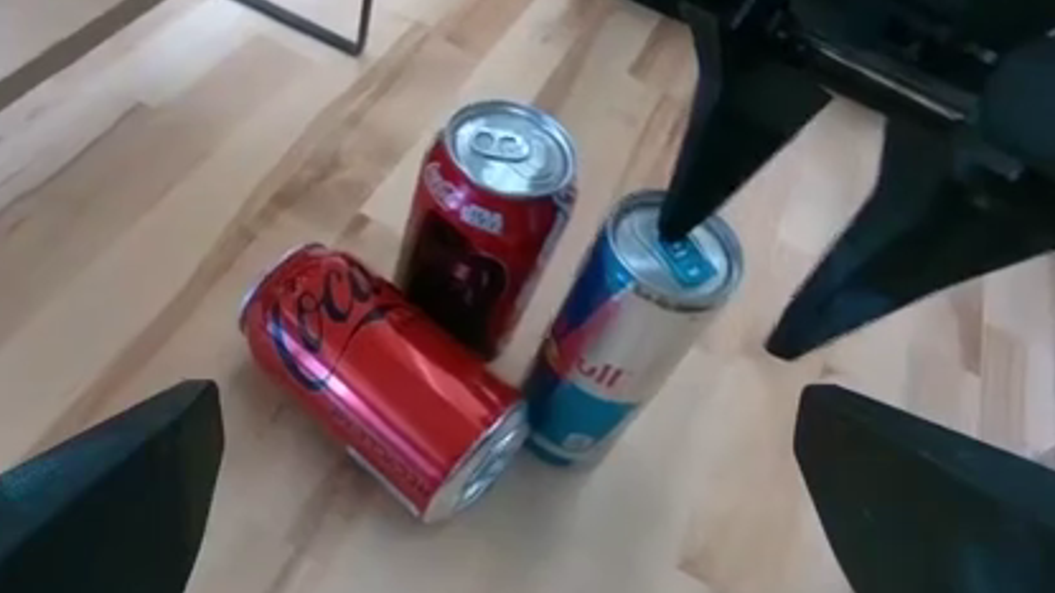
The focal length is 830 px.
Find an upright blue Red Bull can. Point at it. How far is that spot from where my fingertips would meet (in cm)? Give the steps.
Where the fingertips would meet: pixel (513, 419), depth ≈ 11.0 cm
Upright blue Red Bull can: pixel (634, 329), depth ≈ 29.8 cm
Ahead = object depth - fingertip depth = 29.8 - 11.0 = 18.8 cm
Right of the fingertips ≈ 6.1 cm
Down from the fingertips ≈ 0.0 cm
Distance = √(ahead² + right² + down²) = √(18.8² + 6.1² + 0.0²) = 19.8 cm
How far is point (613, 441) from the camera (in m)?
0.369
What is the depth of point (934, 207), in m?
0.199
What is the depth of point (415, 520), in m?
0.354
